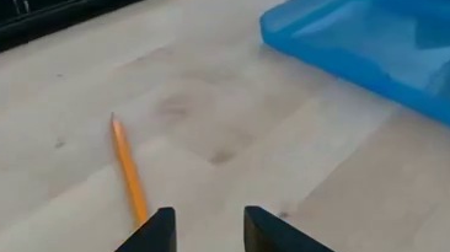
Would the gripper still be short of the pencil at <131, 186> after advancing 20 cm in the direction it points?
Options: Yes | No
No
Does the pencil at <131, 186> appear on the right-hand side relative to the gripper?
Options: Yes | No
No
